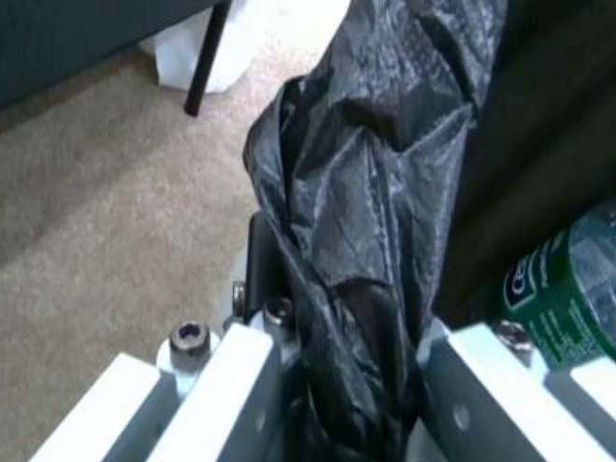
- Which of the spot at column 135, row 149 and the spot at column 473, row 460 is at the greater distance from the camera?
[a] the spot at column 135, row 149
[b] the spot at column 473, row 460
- a
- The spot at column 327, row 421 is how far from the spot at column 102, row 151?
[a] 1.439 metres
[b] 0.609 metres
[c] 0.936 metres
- b
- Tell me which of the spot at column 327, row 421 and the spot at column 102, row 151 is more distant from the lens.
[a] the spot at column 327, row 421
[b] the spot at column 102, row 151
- b
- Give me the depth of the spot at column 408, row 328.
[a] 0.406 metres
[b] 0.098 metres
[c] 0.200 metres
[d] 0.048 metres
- b
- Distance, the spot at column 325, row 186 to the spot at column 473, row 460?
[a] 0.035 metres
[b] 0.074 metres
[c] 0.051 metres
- c
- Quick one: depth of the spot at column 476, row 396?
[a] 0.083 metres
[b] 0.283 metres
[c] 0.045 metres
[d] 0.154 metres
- a
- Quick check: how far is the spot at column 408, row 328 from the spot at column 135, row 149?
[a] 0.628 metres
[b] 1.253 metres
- a
